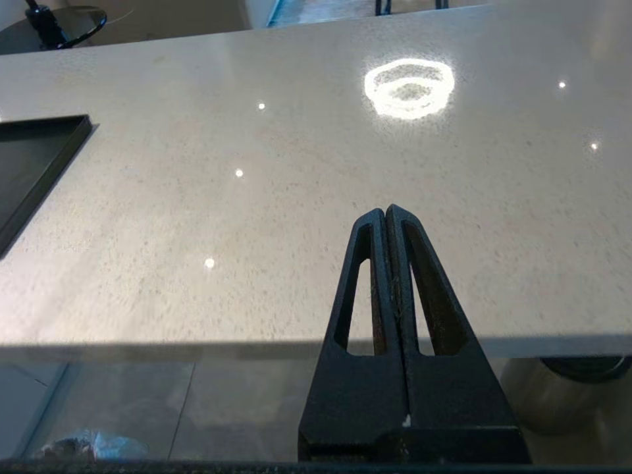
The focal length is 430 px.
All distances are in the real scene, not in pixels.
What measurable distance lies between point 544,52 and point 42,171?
661 millimetres

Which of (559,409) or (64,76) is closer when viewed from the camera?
(64,76)

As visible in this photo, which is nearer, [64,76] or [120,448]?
[64,76]

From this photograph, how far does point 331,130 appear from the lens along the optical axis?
0.517 meters

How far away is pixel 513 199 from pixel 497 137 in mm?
99

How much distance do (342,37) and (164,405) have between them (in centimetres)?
103.2

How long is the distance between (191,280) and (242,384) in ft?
2.843

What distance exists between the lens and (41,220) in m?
0.496

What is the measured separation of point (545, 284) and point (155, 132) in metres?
0.499

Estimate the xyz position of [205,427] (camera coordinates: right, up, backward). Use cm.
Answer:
(-28.5, -49.6, -112.4)

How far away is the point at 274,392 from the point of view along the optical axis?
114.9cm

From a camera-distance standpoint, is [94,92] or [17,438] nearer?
[94,92]

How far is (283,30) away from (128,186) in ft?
1.302

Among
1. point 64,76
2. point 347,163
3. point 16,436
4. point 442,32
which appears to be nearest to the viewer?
point 347,163

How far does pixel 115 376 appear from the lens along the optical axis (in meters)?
1.268

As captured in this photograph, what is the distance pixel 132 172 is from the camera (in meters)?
0.526

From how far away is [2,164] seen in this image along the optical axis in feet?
1.894

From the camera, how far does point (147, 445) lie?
3.675ft

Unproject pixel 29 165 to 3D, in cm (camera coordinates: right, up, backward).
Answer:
(-36.0, 9.0, -56.5)

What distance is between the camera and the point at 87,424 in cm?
118.7

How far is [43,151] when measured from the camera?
0.582 m

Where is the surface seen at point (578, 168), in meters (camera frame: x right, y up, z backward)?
(0.264, 0.069, -0.404)

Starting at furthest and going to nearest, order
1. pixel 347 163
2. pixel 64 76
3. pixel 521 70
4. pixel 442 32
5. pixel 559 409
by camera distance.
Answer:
pixel 559 409, pixel 64 76, pixel 442 32, pixel 521 70, pixel 347 163
